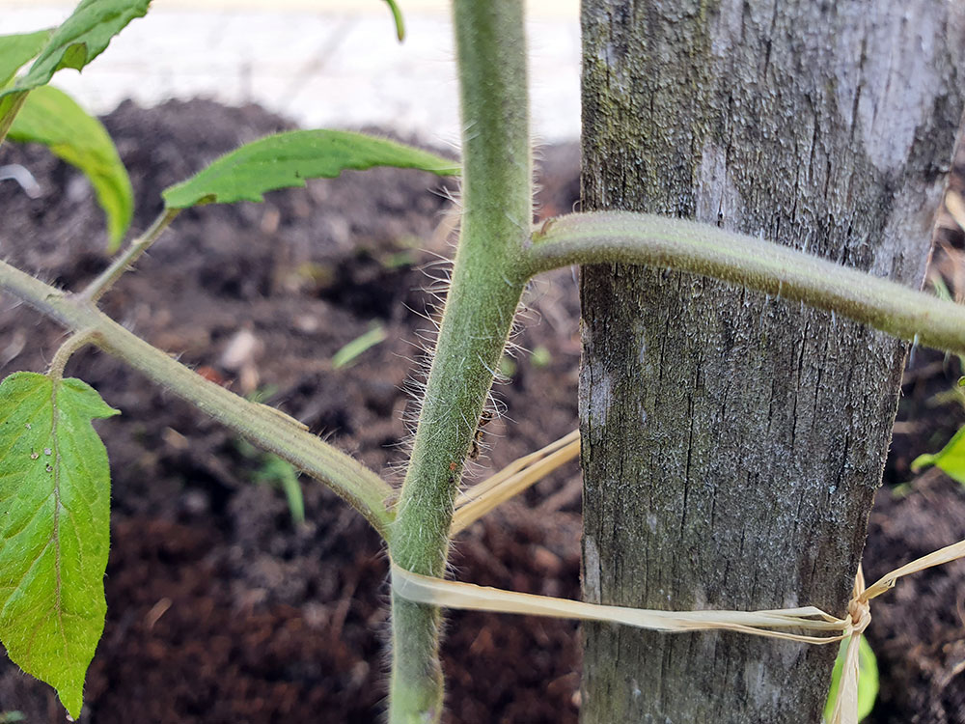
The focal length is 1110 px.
**Question:** What distance separates the green stem seen at <128, 257> from the camera in centimetres? Leave out the unit.
**Answer:** 17.7

**Question:** Camera-to-leaf seen at <294, 165> range in centimetres? Leave out the unit.
**Answer:** 18.0

**Question:** How much more remote from the camera is the knot in raffia tie seen at <858, 607> than the spot at <861, 125> in centimetres? Leave out the unit.
**Answer:** 3.9

**Question:** the depth at the spot at <507, 132> in centimetres? Leave out the unit.
**Answer:** 14.4

**Question:** Depth ordering question: the spot at <478, 58> in front of the spot at <422, 585> relative to the camera? (Y/N)
**Answer:** Y

**Question:** What is the direct line distance between the green stem seen at <128, 257> and the leaf seen at <294, 165> in centimetres? Leave out the unit.
**Answer:** 3.0

